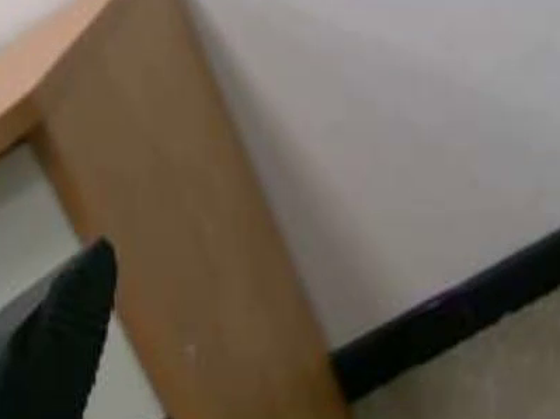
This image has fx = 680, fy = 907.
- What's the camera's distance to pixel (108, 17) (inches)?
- It's 18.9 inches away.
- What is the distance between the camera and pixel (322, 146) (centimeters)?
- Estimated at 70.9 centimeters.
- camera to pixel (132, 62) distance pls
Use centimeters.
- It's roughly 49.6 centimeters from the lens.
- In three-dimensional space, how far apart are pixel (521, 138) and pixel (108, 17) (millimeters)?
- My estimate is 434 millimeters.
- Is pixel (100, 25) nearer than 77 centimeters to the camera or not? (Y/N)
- Y
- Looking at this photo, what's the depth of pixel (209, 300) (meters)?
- Estimated at 0.499 meters.
